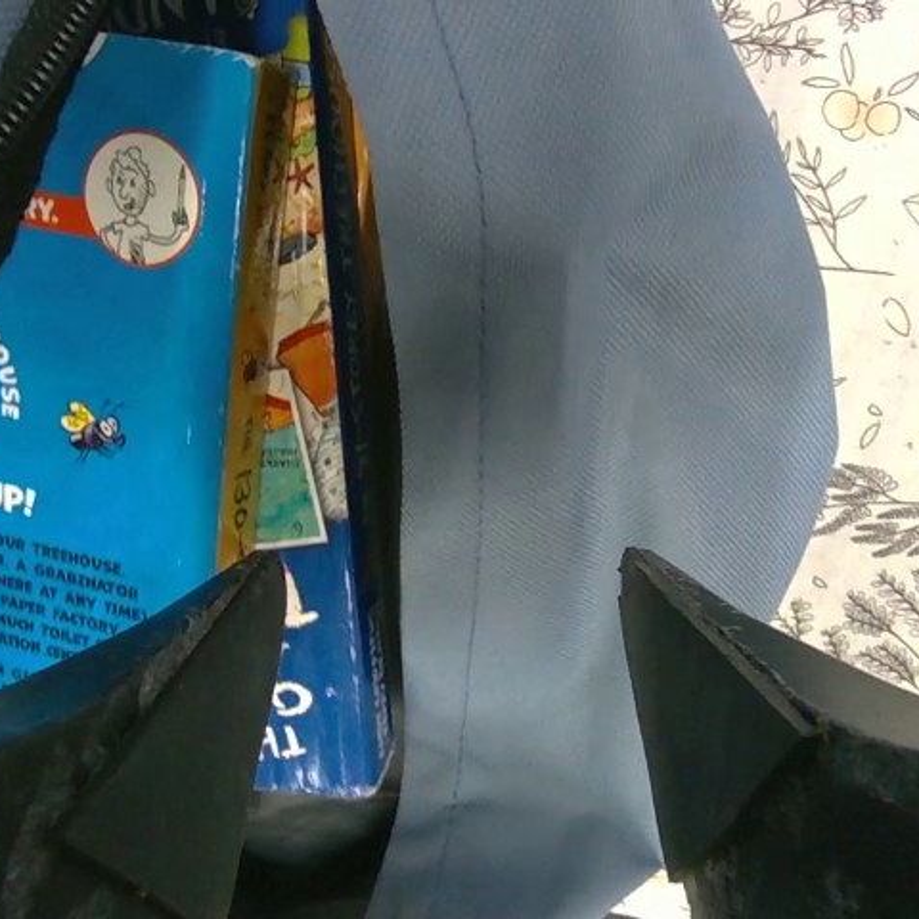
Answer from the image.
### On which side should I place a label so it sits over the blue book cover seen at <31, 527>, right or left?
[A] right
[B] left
B

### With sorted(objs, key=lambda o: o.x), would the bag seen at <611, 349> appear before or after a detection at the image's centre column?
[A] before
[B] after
B

